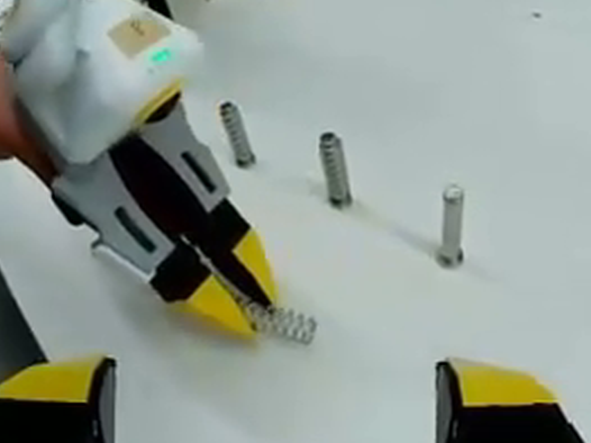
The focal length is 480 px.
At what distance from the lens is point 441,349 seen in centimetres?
24.8

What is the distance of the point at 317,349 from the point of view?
0.871ft

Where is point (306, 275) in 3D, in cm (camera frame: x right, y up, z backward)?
(0.7, -3.5, -30.3)

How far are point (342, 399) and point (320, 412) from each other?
1.4 cm

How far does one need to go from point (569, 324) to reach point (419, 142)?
7.42 inches

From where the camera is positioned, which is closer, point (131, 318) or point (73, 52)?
point (73, 52)

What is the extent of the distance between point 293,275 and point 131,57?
182 mm

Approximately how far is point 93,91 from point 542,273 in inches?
10.27

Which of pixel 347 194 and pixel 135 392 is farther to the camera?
pixel 347 194

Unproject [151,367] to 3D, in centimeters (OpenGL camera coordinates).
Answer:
(-8.7, -9.2, -27.6)

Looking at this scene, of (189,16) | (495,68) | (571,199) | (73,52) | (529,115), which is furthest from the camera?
(189,16)

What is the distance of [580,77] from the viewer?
37.9cm

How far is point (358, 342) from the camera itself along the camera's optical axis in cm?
26.3

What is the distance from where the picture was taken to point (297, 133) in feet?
1.332

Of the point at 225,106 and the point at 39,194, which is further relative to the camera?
the point at 39,194

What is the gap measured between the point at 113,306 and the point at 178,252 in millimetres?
116

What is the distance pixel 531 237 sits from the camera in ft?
0.926

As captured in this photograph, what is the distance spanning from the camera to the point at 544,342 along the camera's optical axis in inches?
9.20

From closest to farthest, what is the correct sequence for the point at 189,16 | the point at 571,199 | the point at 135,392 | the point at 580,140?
the point at 135,392
the point at 571,199
the point at 580,140
the point at 189,16

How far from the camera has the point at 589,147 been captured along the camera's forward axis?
0.320 metres

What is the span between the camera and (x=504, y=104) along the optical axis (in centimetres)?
37.5

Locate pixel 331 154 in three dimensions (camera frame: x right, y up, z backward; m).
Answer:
(0.023, 0.043, -0.302)

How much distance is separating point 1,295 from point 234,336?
0.863 ft
